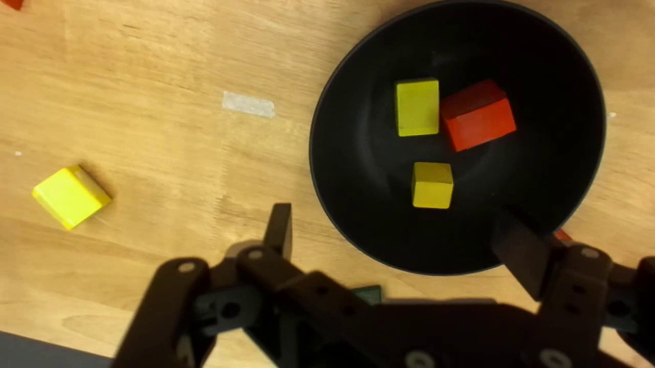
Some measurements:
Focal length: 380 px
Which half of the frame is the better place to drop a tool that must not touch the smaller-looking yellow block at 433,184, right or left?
left
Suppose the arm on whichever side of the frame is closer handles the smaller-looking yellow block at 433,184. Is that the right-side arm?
yes
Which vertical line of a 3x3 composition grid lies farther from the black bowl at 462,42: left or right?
left
